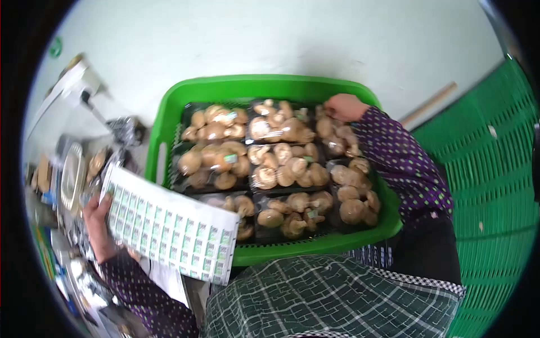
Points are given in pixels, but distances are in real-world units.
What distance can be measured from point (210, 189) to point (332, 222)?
1.048 ft

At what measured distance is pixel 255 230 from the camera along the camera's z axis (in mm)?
366

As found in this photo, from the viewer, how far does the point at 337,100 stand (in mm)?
391

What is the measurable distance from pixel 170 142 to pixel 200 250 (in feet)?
0.94

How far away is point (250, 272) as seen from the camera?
25.5 cm

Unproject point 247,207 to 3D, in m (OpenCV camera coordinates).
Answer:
(-0.082, 0.097, 0.369)

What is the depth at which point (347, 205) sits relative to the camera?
1.283 feet

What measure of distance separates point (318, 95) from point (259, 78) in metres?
0.18

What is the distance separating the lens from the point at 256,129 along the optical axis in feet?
1.37

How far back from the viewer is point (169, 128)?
13.96 inches

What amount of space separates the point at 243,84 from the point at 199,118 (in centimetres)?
15.6

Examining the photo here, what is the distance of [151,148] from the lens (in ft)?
0.98

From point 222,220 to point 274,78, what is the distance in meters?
0.35

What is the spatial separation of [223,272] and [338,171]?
13.39 inches

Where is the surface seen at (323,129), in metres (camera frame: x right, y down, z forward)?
(0.109, -0.096, 0.466)

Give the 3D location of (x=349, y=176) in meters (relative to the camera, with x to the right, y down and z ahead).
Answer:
(0.161, 0.031, 0.405)

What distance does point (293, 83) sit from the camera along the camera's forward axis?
0.46 m

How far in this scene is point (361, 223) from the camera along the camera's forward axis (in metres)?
0.38
